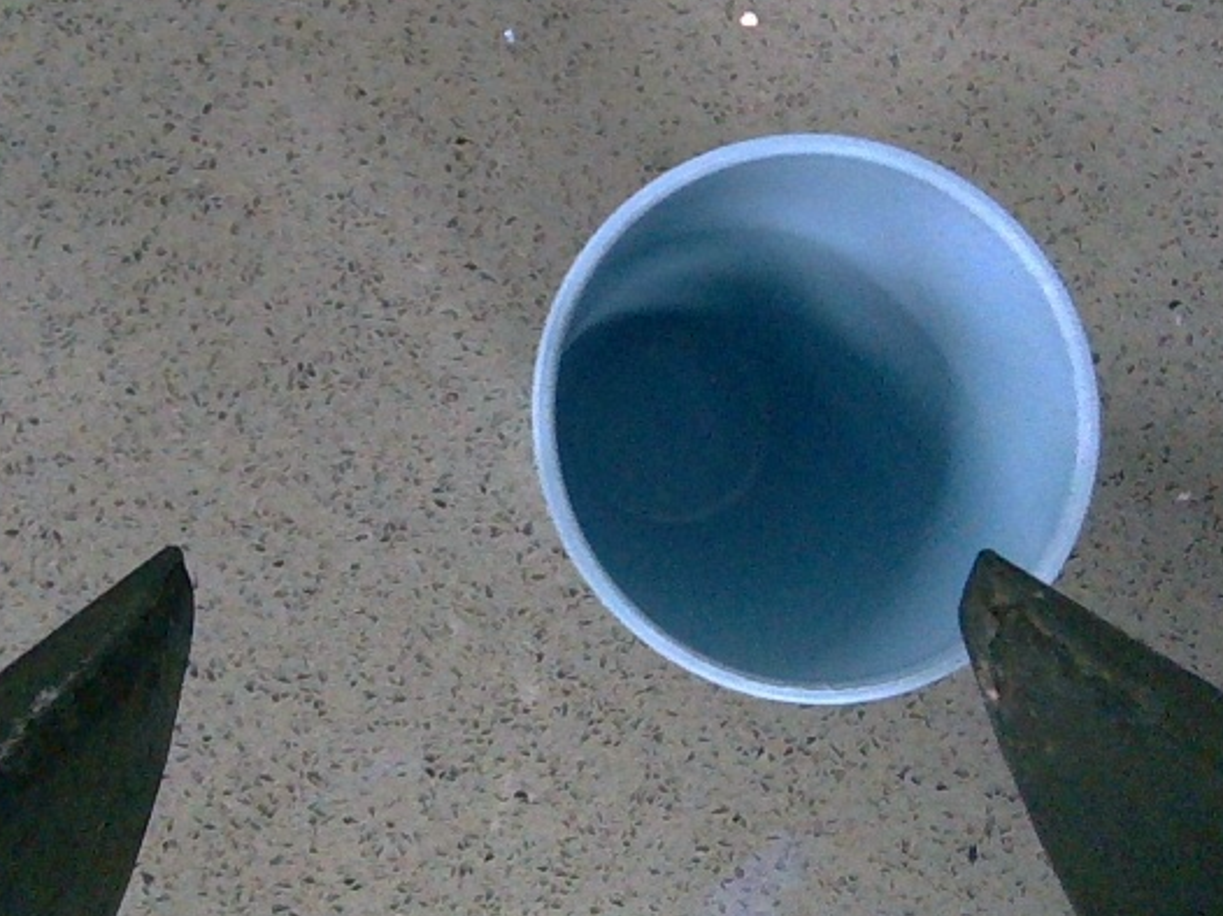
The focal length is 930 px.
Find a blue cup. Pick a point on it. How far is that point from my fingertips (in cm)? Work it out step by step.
Where the fingertips would meet: pixel (566, 583), depth ≈ 10.2 cm
Blue cup: pixel (752, 480), depth ≈ 22.5 cm
Forward = object depth - fingertip depth = 22.5 - 10.2 = 12.3 cm
Right of the fingertips ≈ 5.6 cm
Down from the fingertips ≈ 0.1 cm
Distance = √(forward² + right² + down²) = √(12.3² + 5.6² + 0.1²) = 13.5 cm
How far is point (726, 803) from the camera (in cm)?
21.9
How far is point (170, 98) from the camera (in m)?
0.232
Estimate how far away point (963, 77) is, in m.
0.241
